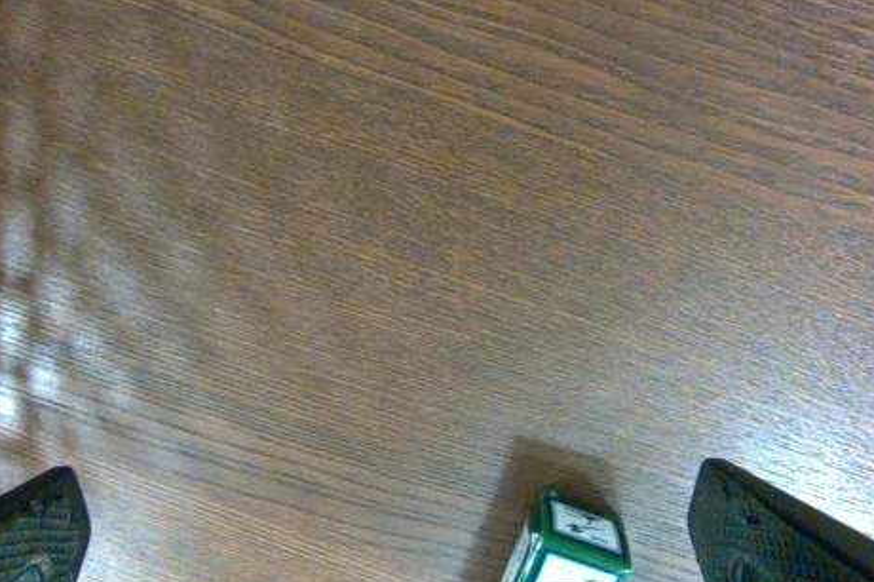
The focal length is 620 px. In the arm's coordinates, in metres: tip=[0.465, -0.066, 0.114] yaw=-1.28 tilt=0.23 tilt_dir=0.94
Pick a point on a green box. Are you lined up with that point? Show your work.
Green box: pixel (570, 562)
Going straight down, the gripper lands at: (440, 285)
Offset right in the image ~ 0.048 m
Offset up in the image ~ -0.086 m
Image right, in the arm's axes = (cos(yaw), sin(yaw)) = (cos(-1.28), sin(-1.28)) = (0.287, -0.958)
Image up, in the arm's axes = (-sin(yaw), cos(yaw)) = (0.958, 0.287)
Move = offset right * image right + offset up * image up = 0.048 * (0.287, -0.958) + (-0.086) * (0.958, 0.287) = (-0.069, -0.071) m
Goal = tip + move = (0.465, -0.066) + (-0.069, -0.071) = (0.396, -0.137) m
Distance to move = sqrt((-0.069)**2 + (-0.071)**2) = 0.099 m
Lined up (within 0.02 m)? 0.099 >= 0.02, so no
